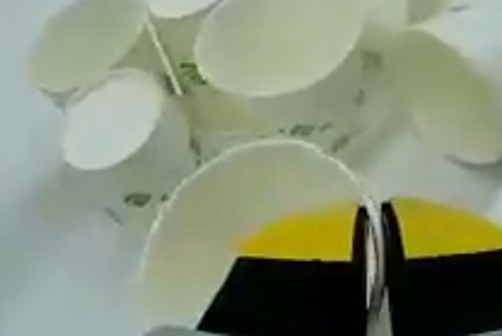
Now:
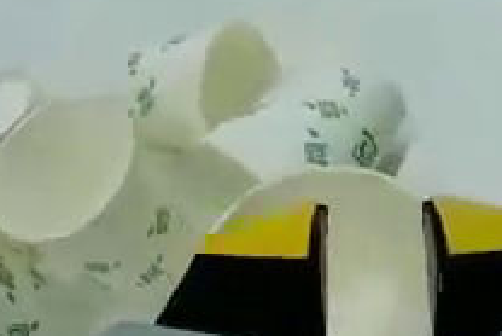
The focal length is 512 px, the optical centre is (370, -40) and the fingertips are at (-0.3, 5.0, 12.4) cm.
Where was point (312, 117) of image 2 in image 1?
out of view
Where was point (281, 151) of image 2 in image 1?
[484, 43]
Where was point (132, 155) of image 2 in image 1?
[360, 27]
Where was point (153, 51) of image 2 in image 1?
out of view
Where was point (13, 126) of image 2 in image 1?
[219, 0]
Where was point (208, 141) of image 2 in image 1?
[417, 29]
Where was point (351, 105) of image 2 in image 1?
out of view
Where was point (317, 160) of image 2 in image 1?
out of view
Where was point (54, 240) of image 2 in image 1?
[275, 96]
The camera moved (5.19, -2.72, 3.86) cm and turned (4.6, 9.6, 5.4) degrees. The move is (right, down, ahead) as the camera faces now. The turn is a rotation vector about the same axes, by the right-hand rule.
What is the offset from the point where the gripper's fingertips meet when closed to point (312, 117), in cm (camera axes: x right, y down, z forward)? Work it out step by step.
In image 1: out of view, so can't triangulate
Depth by eye ≈ 19.5 cm
Right of the camera ≈ -2.3 cm
Down from the camera ≈ 6.2 cm
Offset = (right, down, depth) − fingertips = (-2.3, 6.2, 19.5) − (-0.3, 5.0, 12.4) = (-2.0, 1.2, 7.1) cm
Would the fingertips close on that exact spot? no
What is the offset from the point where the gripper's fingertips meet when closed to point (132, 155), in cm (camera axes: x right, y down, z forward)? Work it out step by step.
In image 1: (360, 27)
Lens distortion: too large to triangulate
Depth by eye ≈ 16.2 cm
Right of the camera ≈ -8.7 cm
Down from the camera ≈ 7.1 cm
Offset = (right, down, depth) − fingertips = (-8.7, 7.1, 16.2) − (-0.3, 5.0, 12.4) = (-8.4, 2.1, 3.8) cm
Would the fingertips close on that exact spot? no
